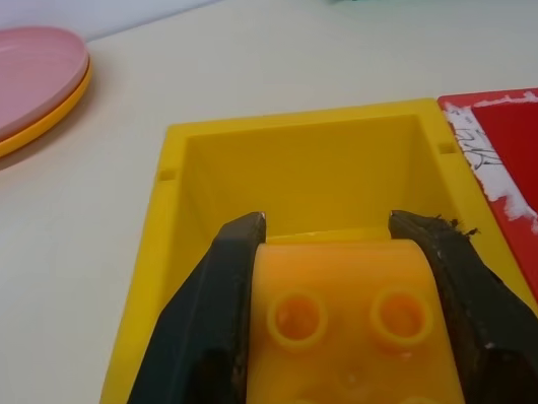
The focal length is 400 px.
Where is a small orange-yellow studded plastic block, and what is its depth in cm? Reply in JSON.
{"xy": [350, 354], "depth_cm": 6.5}
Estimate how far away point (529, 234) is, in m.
0.124
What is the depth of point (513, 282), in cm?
11.3
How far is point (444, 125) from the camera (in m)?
0.164
